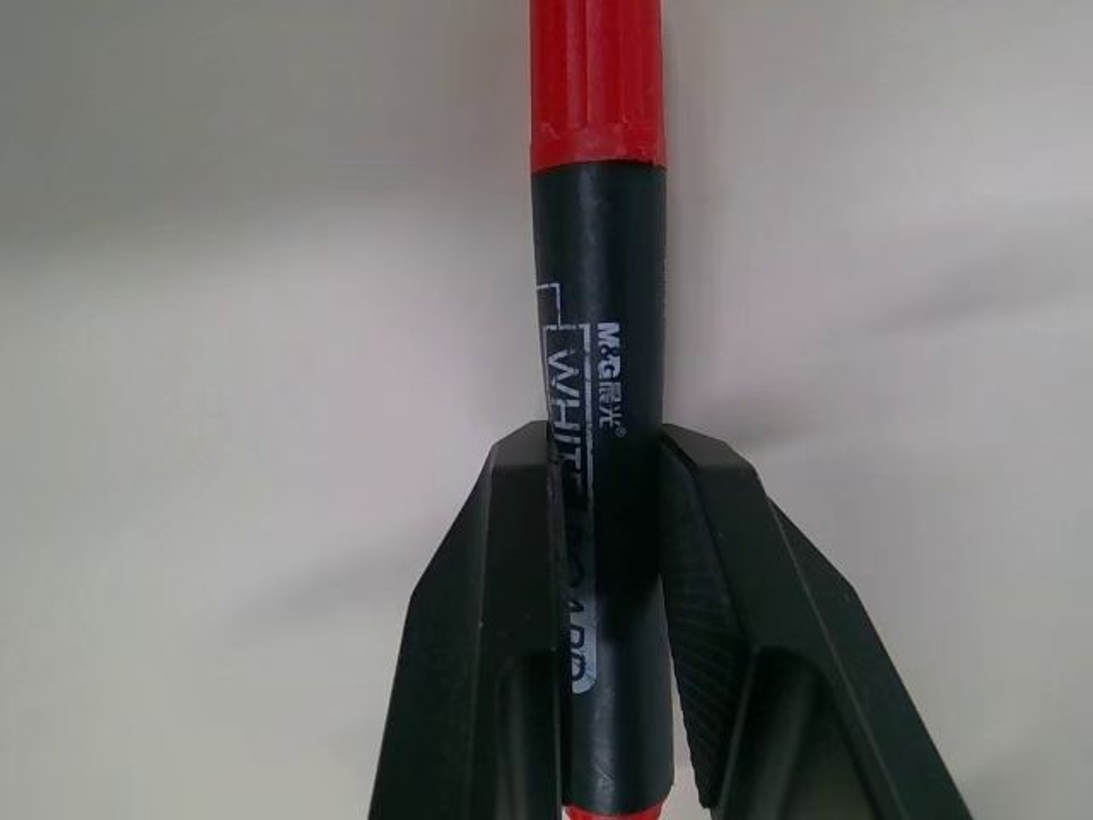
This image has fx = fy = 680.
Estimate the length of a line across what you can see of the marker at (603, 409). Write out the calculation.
Physical size ≈ 1.5 cm
Edge pixels: (549, 410), (662, 409)
Apparent size = √((662 − 549)² + (410 − 409)²) = 113 px
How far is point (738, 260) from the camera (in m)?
0.097
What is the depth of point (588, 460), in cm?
8.6
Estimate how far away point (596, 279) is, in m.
0.082
